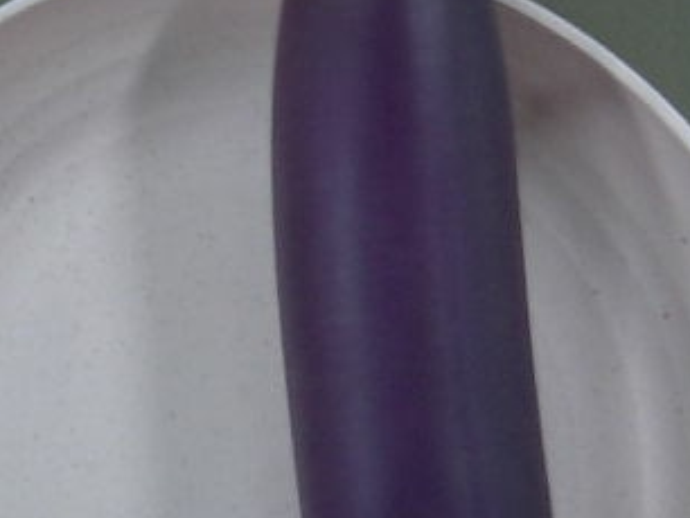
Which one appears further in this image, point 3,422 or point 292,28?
point 3,422

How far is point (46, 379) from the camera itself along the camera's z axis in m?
0.22

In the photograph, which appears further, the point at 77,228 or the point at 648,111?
the point at 77,228

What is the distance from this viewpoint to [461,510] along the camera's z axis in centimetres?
16.5

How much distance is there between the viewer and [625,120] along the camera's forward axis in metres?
0.19

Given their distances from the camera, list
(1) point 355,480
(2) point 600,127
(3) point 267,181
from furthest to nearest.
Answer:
(3) point 267,181
(2) point 600,127
(1) point 355,480

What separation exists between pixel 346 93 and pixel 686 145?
0.06 m

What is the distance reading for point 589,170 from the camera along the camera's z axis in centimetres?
19.8

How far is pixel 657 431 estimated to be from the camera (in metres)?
0.21

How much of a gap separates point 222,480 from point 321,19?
0.10 meters

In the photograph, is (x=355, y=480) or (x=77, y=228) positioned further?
(x=77, y=228)

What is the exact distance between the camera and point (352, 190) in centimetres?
16.7

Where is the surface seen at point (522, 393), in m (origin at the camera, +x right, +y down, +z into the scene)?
(0.028, 0.021, 0.174)

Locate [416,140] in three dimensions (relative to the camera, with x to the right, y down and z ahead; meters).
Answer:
(0.011, -0.019, 0.167)

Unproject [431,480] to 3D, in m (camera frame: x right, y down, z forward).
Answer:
(0.013, 0.034, 0.165)

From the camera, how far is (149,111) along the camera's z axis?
211 mm

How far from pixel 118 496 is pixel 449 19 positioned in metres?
0.12

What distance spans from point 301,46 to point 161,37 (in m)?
0.04

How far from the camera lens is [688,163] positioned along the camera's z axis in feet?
0.60

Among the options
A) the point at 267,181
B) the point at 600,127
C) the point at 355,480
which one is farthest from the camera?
the point at 267,181

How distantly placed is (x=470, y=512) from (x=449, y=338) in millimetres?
26

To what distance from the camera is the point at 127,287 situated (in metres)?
0.22

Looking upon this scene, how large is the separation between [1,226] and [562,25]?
0.12 meters
